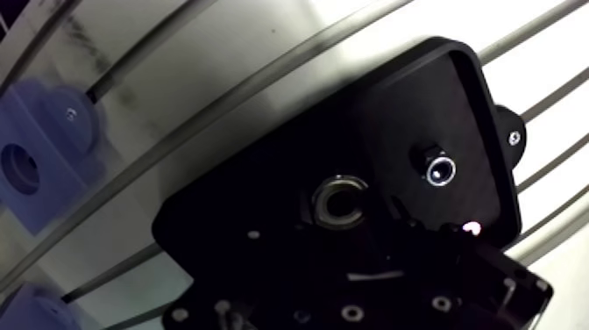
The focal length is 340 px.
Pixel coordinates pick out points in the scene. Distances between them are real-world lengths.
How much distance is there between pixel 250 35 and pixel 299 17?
2.5cm

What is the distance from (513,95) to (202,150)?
18.4 centimetres

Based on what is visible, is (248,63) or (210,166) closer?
(248,63)

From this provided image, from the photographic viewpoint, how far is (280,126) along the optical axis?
17.3cm

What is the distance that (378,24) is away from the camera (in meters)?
0.149

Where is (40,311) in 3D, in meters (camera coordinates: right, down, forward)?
(-0.225, 0.133, 0.233)

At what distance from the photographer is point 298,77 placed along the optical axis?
0.531ft

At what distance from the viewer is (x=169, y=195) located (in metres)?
0.192

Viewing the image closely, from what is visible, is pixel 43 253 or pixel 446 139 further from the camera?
pixel 43 253

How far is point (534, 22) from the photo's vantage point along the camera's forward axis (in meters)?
0.145

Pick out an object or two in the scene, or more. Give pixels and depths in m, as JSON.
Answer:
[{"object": "black housing", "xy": [422, 96], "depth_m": 0.160}, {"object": "small bright stud", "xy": [437, 168], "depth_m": 0.167}, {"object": "rounded mounting ear", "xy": [511, 132], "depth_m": 0.162}, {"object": "bearing", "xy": [340, 201], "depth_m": 0.185}]

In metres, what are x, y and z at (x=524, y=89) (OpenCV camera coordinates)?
(0.146, -0.048, 0.159)

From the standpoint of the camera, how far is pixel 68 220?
0.684ft

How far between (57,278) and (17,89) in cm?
17.6

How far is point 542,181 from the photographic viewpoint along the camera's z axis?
0.189 metres

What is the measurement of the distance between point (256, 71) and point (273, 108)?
0.021 metres

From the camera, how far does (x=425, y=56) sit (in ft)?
0.448

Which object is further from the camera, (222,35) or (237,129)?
(237,129)
